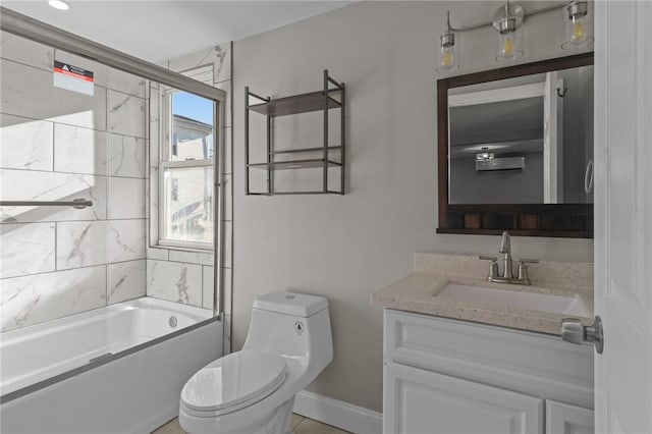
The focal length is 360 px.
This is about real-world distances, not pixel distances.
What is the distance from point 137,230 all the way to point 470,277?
1949 mm

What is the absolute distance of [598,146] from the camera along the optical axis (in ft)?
2.29

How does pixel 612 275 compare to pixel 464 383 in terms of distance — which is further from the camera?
pixel 464 383

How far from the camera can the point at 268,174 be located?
220 centimetres

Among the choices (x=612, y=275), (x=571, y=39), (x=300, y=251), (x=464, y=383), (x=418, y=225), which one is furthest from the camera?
(x=300, y=251)

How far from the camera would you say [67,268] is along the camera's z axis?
1.85 m

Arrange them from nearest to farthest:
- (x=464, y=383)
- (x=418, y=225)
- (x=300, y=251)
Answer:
(x=464, y=383) < (x=418, y=225) < (x=300, y=251)

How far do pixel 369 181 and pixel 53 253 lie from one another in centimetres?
161

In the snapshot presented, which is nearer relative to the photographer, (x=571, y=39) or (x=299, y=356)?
(x=571, y=39)

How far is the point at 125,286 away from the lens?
7.21ft

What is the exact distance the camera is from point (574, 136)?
146cm

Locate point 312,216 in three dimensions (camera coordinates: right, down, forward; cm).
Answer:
(-8, 0, 209)

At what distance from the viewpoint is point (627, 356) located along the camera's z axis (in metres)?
0.52

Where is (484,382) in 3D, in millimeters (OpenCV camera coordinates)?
(505, 527, 1159)

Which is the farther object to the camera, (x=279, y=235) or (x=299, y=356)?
(x=279, y=235)

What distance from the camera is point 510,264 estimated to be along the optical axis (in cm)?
151

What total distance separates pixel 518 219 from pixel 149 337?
2037 millimetres

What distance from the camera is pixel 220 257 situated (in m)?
2.42

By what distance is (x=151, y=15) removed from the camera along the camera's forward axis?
2.06m

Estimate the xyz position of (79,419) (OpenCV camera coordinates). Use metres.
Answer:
(-1.09, 0.90, 1.62)

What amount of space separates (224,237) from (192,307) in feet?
1.69

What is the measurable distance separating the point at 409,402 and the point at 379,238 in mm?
811

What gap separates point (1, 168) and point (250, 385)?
56.4 inches
